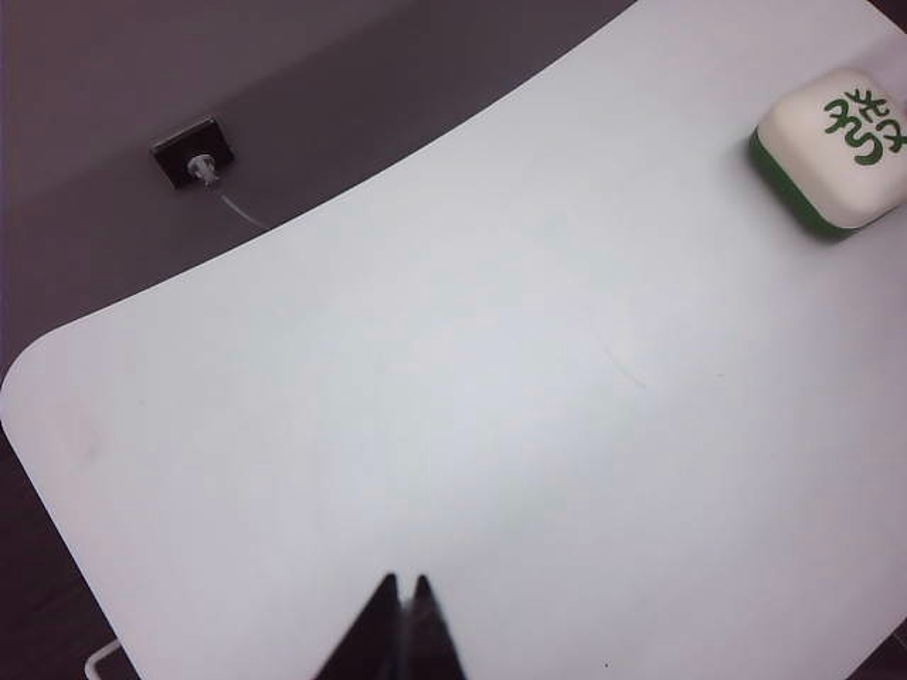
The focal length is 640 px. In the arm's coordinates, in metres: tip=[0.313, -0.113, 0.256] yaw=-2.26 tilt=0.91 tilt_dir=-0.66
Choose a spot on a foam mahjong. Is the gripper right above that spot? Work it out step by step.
Foam mahjong: at (836, 150)
Going straight down, the gripper lands at: (464, 613)
Offset right in the picture ≈ 0.241 m
Offset up in the picture ≈ 0.286 m
Picture right, in the arm's axes = (cos(yaw), sin(yaw)) = (cos(-2.26), sin(-2.26)) = (-0.636, -0.772)
Picture up, in the arm's axes = (-sin(yaw), cos(yaw)) = (0.772, -0.636)
Move = offset right × picture right + offset up × picture up = 0.241 × (-0.636, -0.772) + 0.286 × (0.772, -0.636) = (0.068, -0.368) m
New position = tip + move = (0.313, -0.113) + (0.068, -0.368) = (0.381, -0.481) m
Length of the move = √(0.068² + (-0.368)²) = 0.374 m
Lined up (within 0.02 m)? 0.374 ≥ 0.02, so no
